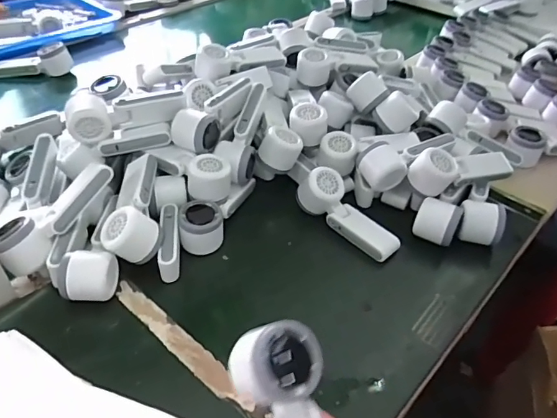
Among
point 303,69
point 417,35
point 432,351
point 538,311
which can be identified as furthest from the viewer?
point 417,35

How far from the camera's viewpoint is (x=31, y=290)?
572mm

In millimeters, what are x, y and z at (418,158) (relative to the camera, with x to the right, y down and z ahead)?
(199, -72, 660)

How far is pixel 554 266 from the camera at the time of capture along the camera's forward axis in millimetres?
1040

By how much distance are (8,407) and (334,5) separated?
4.182ft

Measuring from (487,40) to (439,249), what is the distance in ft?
2.478

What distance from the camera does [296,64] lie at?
82.2cm

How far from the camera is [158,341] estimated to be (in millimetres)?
532

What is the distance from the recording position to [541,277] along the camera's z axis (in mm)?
1086

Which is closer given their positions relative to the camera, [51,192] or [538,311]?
[51,192]

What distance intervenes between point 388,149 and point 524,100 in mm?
449

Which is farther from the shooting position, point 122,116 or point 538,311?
point 538,311

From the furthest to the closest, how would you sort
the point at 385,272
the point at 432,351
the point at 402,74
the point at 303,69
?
the point at 402,74 > the point at 303,69 > the point at 385,272 > the point at 432,351

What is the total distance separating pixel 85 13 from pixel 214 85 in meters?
0.751

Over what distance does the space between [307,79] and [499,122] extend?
0.360m

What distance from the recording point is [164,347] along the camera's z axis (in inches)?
20.69

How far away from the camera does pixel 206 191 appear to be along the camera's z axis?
63.5 cm

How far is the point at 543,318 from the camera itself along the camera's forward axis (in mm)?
1156

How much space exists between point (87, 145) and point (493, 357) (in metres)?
1.205

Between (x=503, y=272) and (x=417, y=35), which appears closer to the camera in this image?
(x=503, y=272)

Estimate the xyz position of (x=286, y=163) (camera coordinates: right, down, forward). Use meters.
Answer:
(0.012, -0.069, 0.707)

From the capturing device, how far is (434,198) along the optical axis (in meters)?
0.677

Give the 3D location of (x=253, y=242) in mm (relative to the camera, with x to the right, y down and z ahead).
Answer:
(-37, 50, 697)
